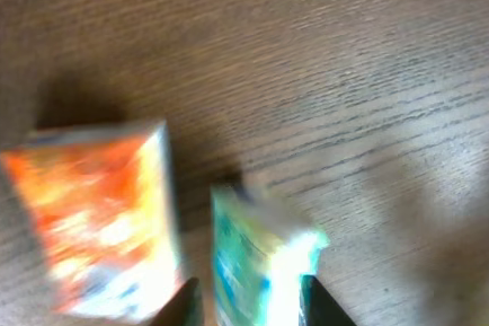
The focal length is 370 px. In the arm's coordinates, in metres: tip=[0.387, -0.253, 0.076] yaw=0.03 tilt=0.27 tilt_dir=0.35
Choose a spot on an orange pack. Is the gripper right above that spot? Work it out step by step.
Orange pack: at (89, 173)
Where the gripper would land: (208, 175)
Gap right in the picture: about -0.044 m
Gap up in the picture: about 0.018 m
Picture right, in the arm's axes = (cos(yaw), sin(yaw)) = (cos(0.03), sin(0.03)) = (1.000, 0.030)
Picture up, in the arm's axes = (-sin(yaw), cos(yaw)) = (-0.030, 1.000)
Move = gap right * picture right + gap up * picture up = -0.044 * (1.000, 0.030) + 0.018 * (-0.030, 1.000) = (-0.045, 0.017) m
New position = tip + move = (0.387, -0.253) + (-0.045, 0.017) = (0.342, -0.236) m
Distance to move = sqrt((-0.045)^2 + 0.017^2) = 0.048 m
Lined up (within 0.02 m)? 0.048 >= 0.02, so no
